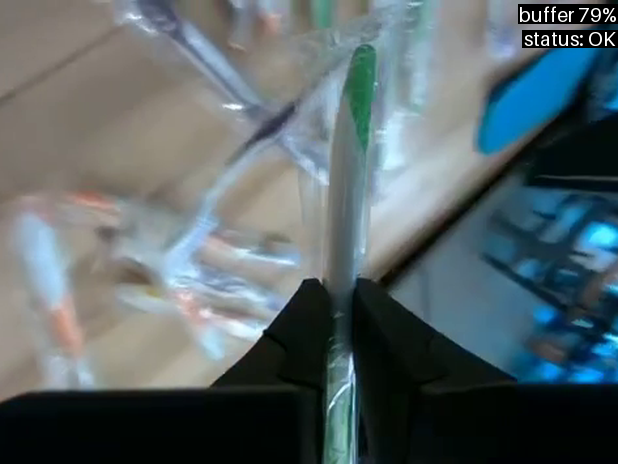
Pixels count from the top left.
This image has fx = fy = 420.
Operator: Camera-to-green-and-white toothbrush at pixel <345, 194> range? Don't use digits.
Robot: ten centimetres
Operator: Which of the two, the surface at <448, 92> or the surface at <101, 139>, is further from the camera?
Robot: the surface at <448, 92>
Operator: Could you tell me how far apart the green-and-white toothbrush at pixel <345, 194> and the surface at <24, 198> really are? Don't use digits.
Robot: sixteen centimetres
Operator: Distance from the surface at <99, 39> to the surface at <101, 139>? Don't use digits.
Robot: four centimetres
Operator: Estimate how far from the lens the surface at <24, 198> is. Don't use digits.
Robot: nineteen centimetres
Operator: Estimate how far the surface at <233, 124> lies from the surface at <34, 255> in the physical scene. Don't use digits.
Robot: twelve centimetres
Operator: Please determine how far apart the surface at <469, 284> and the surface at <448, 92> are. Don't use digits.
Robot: three hundred twenty-five centimetres
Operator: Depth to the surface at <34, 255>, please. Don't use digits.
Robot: twenty centimetres
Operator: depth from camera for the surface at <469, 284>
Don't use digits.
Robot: three hundred thirty-six centimetres
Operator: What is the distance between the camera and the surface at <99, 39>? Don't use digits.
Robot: seventeen centimetres
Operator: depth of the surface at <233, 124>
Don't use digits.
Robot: twenty-four centimetres
